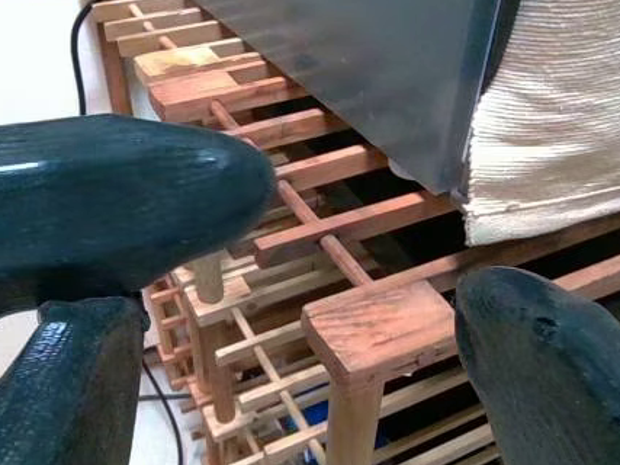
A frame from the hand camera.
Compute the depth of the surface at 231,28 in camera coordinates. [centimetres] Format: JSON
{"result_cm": 44.3}
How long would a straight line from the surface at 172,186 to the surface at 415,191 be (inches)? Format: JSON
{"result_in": 8.8}
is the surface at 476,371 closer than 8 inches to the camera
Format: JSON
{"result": true}
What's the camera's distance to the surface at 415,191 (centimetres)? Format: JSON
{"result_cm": 30.6}
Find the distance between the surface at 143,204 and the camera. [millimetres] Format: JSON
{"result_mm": 96}
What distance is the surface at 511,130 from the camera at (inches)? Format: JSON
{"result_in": 8.6}
